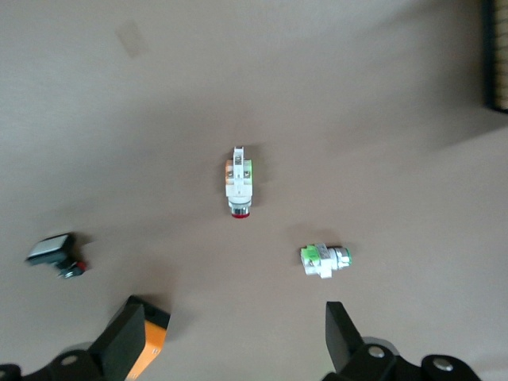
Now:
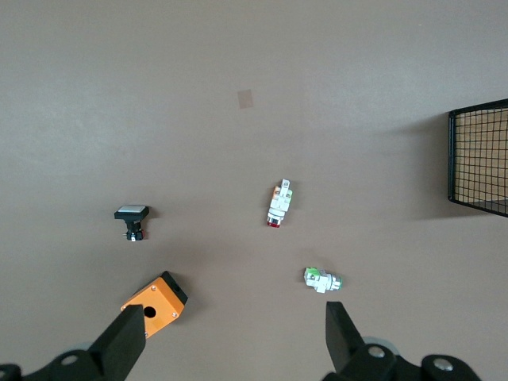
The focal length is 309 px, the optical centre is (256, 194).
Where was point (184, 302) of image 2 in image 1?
[166, 324]
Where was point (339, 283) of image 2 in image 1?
[347, 258]
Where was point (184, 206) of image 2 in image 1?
[117, 219]
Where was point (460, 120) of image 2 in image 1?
out of view
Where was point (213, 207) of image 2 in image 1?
[155, 210]
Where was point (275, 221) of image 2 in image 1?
[238, 211]
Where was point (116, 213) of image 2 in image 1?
[31, 258]
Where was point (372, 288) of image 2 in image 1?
[392, 247]
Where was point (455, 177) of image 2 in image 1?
[494, 71]
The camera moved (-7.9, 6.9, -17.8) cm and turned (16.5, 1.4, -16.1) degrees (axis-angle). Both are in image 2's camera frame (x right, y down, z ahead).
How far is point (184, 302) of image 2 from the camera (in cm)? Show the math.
In image 1: (166, 324)
Lens distortion: small
Without the rotation = (166, 324) rotated by (-16.5, -1.4, 16.1) degrees = (89, 408)
Shift in y = 408 - 302 = 106 px
Pixels from centre = 408 - 194 = 214 px
Depth = (focal length * move down - pixels from centre * move ahead) / shift = (309 * 6.9 - 214 * (-17.8)) / 106 = (2132.1 - (-3809.2)) / 106 = 5941.3 / 106 = 56.1 cm
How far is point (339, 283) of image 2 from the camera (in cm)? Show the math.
In image 1: (347, 258)
Lens distortion: small
Without the rotation = (347, 258) rotated by (-16.5, -1.4, 16.1) degrees = (312, 383)
Shift in y = 383 - 283 = 100 px
Pixels from centre = 383 - 194 = 189 px
Depth = (focal length * move down - pixels from centre * move ahead) / shift = (309 * 6.9 - 189 * (-17.8)) / 100 = (2132.1 - (-3364.2)) / 100 = 5496.3 / 100 = 55.0 cm
